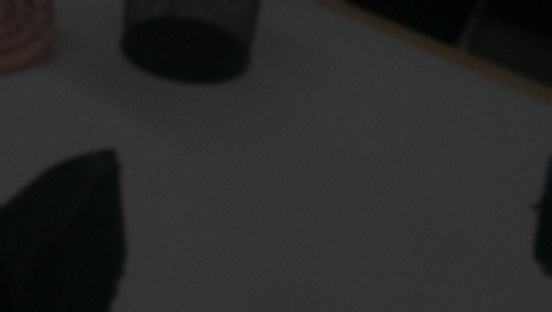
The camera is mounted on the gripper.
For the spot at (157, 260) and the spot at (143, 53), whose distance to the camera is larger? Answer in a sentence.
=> Measured from the camera, the farther of the spot at (157, 260) and the spot at (143, 53) is the spot at (143, 53).
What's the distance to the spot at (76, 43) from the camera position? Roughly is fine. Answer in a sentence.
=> The photo places the spot at (76, 43) at a depth of 316 mm.
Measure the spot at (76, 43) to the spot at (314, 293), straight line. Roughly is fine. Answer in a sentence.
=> The estimated distance from the spot at (314, 293) to the spot at (76, 43) is 216 mm.
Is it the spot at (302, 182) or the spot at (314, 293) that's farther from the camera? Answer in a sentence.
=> Of the spot at (302, 182) and the spot at (314, 293), the one farther from the camera is the spot at (302, 182).
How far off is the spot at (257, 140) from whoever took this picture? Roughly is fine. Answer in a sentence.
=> The estimated depth of the spot at (257, 140) from the camera is 276 mm.
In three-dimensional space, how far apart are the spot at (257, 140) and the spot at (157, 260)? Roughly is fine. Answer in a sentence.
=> The distance from the spot at (257, 140) to the spot at (157, 260) is 99 mm.
